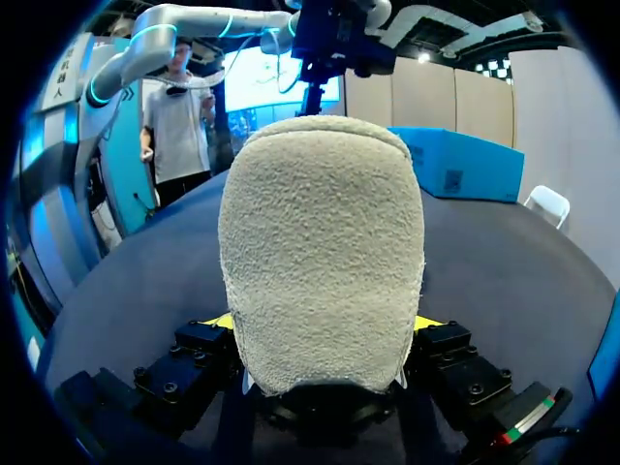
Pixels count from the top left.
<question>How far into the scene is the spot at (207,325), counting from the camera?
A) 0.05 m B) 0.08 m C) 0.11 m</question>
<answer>B</answer>
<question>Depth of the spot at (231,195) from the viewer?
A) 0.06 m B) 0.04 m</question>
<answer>A</answer>
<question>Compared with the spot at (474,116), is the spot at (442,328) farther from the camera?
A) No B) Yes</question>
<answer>A</answer>
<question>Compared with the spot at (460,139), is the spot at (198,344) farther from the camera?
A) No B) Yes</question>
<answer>A</answer>
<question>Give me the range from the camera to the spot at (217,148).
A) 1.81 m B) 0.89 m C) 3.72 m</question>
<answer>A</answer>
